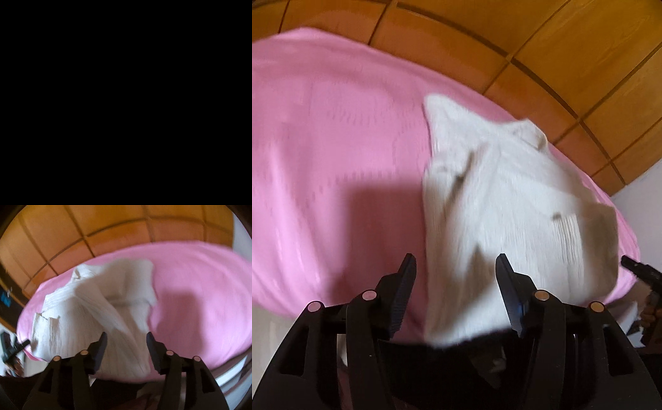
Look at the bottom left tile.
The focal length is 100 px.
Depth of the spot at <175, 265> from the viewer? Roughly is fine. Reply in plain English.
29 centimetres from the camera.
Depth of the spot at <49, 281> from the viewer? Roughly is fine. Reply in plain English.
60 centimetres from the camera.
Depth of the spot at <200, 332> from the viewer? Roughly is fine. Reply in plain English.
17 centimetres from the camera.
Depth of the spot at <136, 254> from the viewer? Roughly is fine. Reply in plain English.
38 centimetres from the camera.
